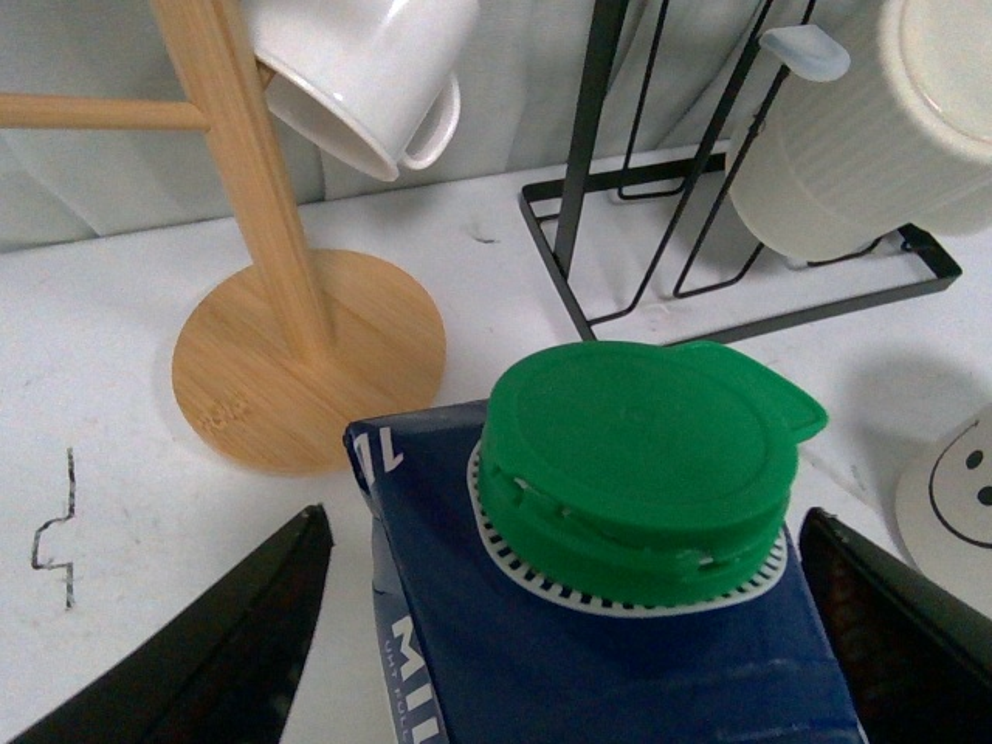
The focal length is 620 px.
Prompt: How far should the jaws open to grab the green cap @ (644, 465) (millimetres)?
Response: 31 mm

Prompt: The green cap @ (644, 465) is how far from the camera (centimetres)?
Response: 6.0 cm

